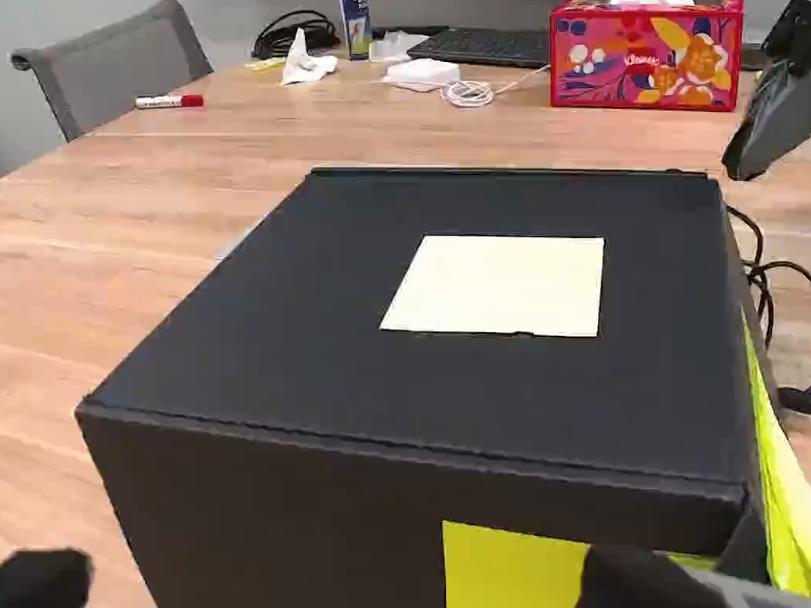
longest dimension the box @ (x=613, y=57)
Use inches. 9 inches
How about the box @ (x=613, y=57), does it exceed 6 inches across? Reply YES or NO. NO
Estimate the camera's range to the box @ (x=613, y=57). Use inches. 36 inches
